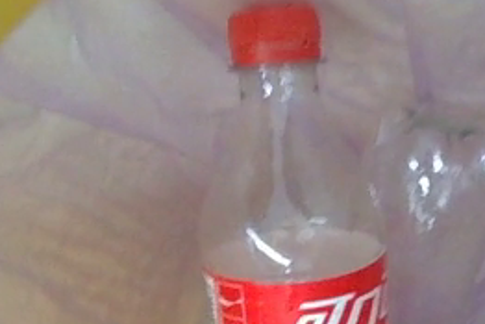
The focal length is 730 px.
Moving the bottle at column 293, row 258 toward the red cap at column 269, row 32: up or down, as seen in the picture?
Up.
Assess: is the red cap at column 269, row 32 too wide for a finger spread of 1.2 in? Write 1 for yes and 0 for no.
0
